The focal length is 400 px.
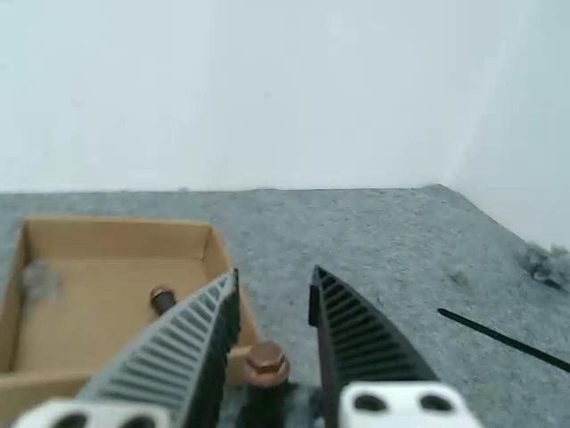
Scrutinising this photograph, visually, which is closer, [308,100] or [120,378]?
[120,378]

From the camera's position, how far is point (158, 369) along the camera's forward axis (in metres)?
0.08

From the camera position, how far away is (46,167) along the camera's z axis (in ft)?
1.34

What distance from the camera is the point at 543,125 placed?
552 millimetres

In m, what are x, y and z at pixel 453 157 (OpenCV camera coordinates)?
(0.289, -0.103, 0.686)

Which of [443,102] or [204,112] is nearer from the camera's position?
[204,112]

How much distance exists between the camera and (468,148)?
665 mm

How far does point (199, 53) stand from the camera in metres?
0.41

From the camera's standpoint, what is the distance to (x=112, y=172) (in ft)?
1.46

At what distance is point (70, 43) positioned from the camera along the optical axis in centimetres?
35.3

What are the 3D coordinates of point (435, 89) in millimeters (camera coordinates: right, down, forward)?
(218, -184, 578)

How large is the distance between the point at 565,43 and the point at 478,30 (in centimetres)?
10.8

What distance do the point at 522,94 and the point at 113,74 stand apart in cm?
54.2

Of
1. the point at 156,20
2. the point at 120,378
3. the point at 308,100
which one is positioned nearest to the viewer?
the point at 120,378

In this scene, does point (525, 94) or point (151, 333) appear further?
point (525, 94)

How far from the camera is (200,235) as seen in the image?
1.151 feet

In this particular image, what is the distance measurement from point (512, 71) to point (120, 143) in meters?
0.55

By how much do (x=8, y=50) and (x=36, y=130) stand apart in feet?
0.25

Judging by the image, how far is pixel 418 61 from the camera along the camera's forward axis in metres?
0.54

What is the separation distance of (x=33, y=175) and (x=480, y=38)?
585 mm

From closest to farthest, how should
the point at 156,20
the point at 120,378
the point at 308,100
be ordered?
the point at 120,378 < the point at 156,20 < the point at 308,100

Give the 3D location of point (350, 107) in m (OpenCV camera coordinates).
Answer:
(0.088, -0.145, 0.529)

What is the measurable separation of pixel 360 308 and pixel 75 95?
383 millimetres
